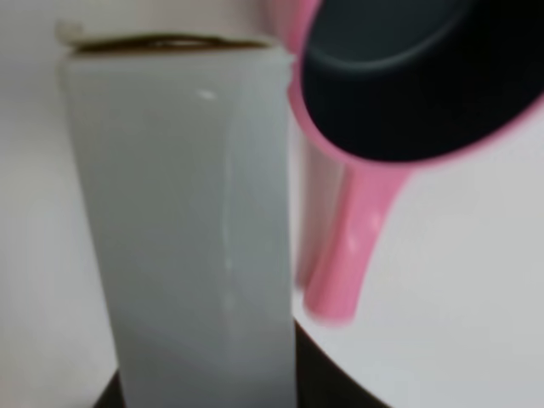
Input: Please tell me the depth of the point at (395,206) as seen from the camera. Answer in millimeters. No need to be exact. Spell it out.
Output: two hundred seventeen millimetres
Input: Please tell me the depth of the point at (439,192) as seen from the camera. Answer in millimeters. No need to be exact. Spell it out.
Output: two hundred nineteen millimetres
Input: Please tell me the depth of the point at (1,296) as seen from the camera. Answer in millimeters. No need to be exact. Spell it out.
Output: one hundred ninety-eight millimetres
